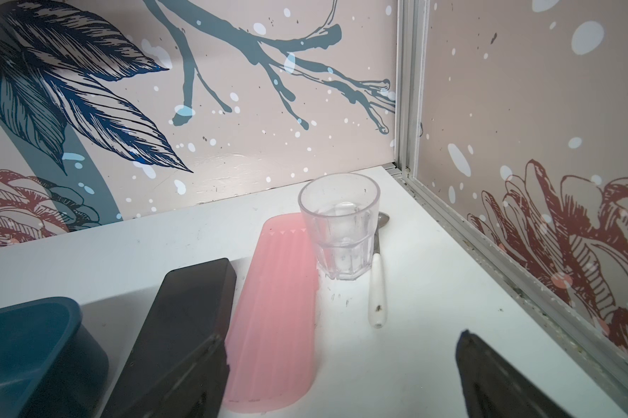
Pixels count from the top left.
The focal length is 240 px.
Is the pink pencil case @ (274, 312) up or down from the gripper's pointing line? down
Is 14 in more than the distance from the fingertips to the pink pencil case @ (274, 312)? yes
